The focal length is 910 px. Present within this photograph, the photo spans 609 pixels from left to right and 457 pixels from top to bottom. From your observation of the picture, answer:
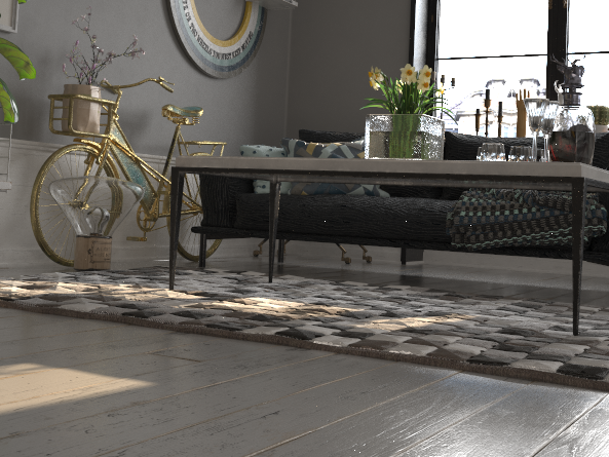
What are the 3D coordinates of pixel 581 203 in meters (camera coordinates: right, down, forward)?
(0.78, -0.07, 2.58)

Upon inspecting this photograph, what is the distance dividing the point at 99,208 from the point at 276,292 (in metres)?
1.03

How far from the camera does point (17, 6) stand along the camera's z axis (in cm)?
417

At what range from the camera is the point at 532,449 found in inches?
54.9

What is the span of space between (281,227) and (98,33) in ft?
4.69

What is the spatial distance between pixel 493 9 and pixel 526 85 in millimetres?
3545

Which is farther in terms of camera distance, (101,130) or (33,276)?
(101,130)

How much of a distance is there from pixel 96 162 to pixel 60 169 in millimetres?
229

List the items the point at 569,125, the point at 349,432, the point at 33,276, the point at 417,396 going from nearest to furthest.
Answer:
the point at 349,432, the point at 417,396, the point at 569,125, the point at 33,276

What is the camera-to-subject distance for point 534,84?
3657 cm

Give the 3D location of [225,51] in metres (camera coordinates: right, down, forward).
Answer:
(-0.50, -1.12, 5.69)

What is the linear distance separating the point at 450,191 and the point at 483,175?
1.98m

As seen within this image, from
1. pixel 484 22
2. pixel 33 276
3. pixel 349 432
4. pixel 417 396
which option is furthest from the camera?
pixel 484 22

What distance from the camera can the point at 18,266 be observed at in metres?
4.31

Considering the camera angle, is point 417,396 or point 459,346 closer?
point 417,396

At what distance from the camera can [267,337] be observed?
2.30 meters

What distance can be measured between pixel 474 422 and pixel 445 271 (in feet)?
13.0

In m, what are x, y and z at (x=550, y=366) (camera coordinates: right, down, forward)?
(0.54, 0.30, 2.02)

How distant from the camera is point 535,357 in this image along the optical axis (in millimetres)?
2136

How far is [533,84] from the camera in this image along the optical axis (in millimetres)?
36584

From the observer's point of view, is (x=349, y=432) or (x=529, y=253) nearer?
(x=349, y=432)

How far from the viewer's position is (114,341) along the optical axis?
87.0 inches

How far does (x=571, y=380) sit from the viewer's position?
1943 millimetres
